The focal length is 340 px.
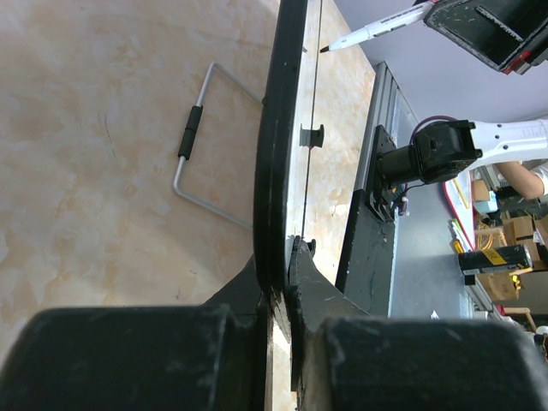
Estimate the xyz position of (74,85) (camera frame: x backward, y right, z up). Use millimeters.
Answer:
(-235, -144, 86)

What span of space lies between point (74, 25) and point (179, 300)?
22.0cm

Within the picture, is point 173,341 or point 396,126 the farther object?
point 396,126

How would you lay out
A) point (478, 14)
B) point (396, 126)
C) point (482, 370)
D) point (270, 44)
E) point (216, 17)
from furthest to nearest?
1. point (396, 126)
2. point (270, 44)
3. point (216, 17)
4. point (478, 14)
5. point (482, 370)

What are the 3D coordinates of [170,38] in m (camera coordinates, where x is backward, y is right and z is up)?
(-0.307, -0.099, 0.155)

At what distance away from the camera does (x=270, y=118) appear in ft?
0.223

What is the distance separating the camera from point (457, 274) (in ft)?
2.666

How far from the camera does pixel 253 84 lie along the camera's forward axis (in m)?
0.381

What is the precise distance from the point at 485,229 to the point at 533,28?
9.726 ft

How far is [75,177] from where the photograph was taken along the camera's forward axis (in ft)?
0.730

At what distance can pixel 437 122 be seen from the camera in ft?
1.676

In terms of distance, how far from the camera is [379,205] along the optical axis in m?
0.544

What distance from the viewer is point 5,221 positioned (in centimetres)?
19.0

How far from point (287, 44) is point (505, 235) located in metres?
4.109

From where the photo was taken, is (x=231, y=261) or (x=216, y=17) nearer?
(x=231, y=261)

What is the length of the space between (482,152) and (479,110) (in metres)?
0.412

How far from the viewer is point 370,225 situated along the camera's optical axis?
20.47 inches
